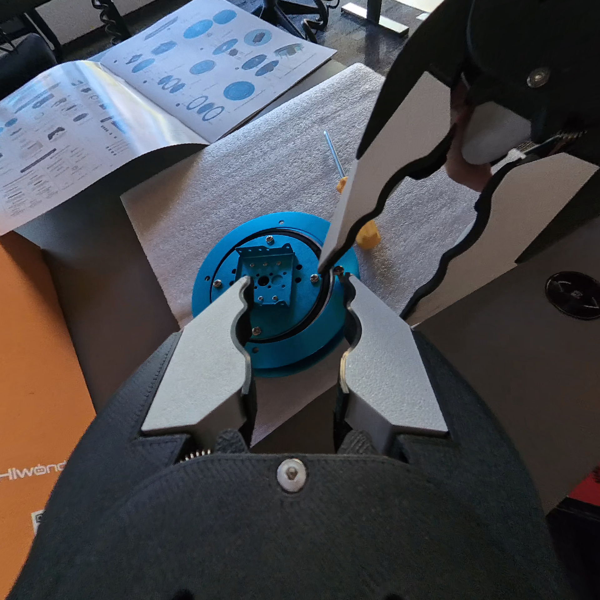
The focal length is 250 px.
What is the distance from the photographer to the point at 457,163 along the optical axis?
14.6 centimetres

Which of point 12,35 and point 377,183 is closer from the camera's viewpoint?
point 377,183

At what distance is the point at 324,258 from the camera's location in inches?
6.02

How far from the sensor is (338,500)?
47 mm

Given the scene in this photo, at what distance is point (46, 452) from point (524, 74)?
10.75 inches

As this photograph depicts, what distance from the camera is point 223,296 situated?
0.113 meters

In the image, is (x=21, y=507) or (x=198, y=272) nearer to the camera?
(x=21, y=507)

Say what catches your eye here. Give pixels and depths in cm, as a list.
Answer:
- open manual [136,84]: 34.2 cm
- table [97,292]: 22.2 cm

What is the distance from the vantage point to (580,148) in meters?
0.093

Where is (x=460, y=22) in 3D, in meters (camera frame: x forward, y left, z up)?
(0.097, -0.062, 0.107)

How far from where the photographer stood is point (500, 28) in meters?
0.090

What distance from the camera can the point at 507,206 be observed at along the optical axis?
106 mm

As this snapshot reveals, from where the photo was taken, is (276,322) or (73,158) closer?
(276,322)

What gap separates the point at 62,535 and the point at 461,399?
92 millimetres

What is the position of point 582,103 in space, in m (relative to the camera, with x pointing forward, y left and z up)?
(0.088, -0.099, 0.069)

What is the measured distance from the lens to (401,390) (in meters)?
0.071

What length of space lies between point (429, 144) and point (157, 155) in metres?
0.294

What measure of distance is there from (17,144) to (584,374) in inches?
21.44
